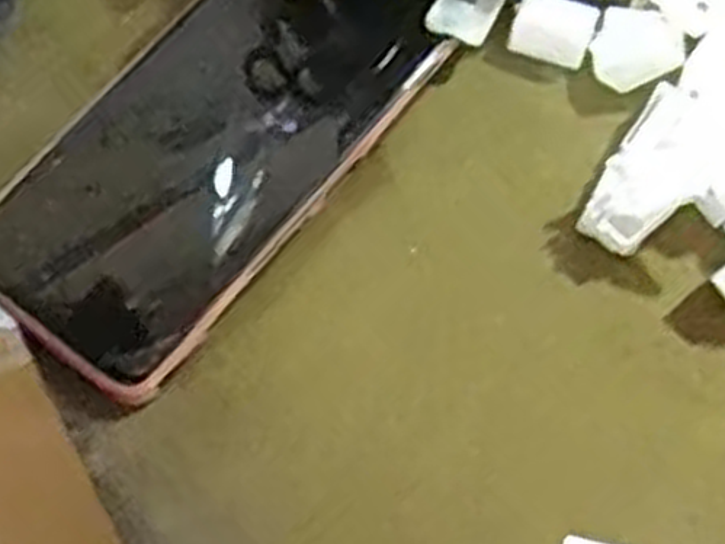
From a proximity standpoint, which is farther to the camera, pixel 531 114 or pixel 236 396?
pixel 531 114

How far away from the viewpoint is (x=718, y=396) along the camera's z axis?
340mm

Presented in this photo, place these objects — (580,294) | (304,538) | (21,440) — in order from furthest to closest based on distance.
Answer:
(21,440)
(580,294)
(304,538)

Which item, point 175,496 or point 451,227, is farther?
point 451,227

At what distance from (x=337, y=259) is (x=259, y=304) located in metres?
0.028

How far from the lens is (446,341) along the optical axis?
344 millimetres

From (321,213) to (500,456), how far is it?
9.3 centimetres

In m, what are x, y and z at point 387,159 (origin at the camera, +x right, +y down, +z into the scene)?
(0.008, -0.036, 0.370)

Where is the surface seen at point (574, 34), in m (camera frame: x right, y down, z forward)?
(0.068, -0.076, 0.377)

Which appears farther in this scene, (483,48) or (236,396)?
(483,48)

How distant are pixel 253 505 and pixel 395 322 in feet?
0.230

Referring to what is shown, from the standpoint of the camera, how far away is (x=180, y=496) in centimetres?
32.0

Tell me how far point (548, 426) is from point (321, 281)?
81mm

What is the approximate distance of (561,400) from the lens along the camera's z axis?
338 millimetres

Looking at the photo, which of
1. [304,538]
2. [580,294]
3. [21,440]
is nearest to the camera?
[304,538]

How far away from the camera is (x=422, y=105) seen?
37.9 centimetres

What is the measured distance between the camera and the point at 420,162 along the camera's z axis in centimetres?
37.0

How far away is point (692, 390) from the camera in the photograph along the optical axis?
0.341m

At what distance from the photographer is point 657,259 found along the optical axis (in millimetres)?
357

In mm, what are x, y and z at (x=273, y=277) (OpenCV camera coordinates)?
(-27, 2, 350)

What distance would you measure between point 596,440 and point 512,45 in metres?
0.134

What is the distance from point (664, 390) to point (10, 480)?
2.103 ft

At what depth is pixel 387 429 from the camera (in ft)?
1.087
